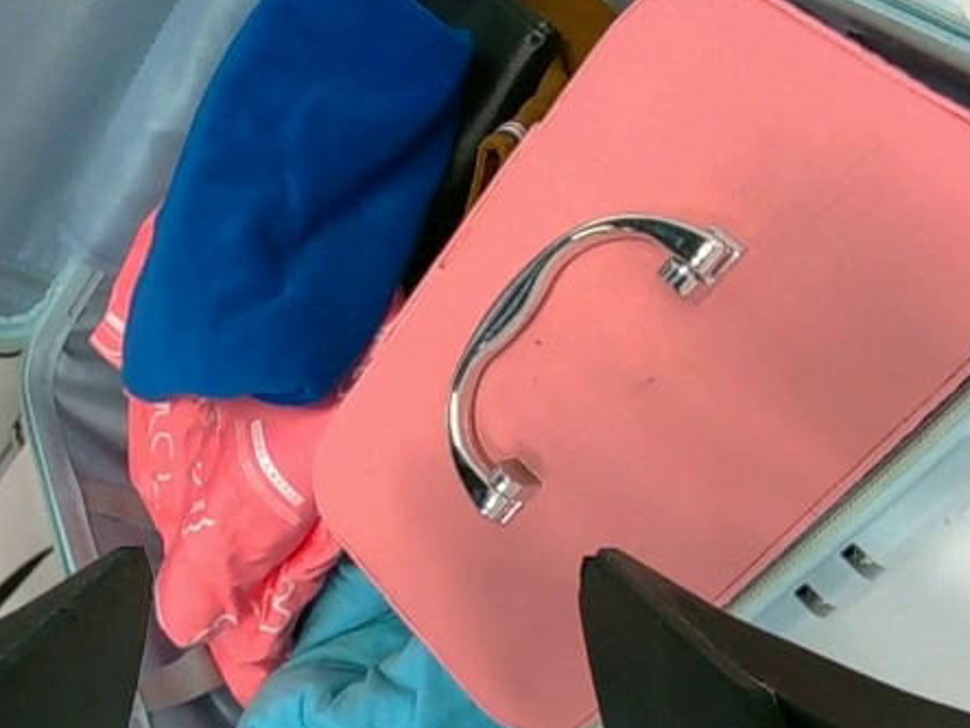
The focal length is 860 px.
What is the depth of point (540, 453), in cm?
23.9
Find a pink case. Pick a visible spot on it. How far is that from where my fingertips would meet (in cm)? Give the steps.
Where the fingertips would meet: pixel (364, 564), depth ≈ 14.9 cm
Pink case: pixel (761, 298), depth ≈ 20.5 cm
Ahead = object depth - fingertip depth = 20.5 - 14.9 = 5.6 cm
Right of the fingertips ≈ 9.4 cm
Down from the fingertips ≈ -5.5 cm
Distance = √(ahead² + right² + down²) = √(5.6² + 9.4² + (-5.5)²) = 12.2 cm
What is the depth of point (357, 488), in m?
0.28
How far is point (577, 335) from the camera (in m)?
0.23
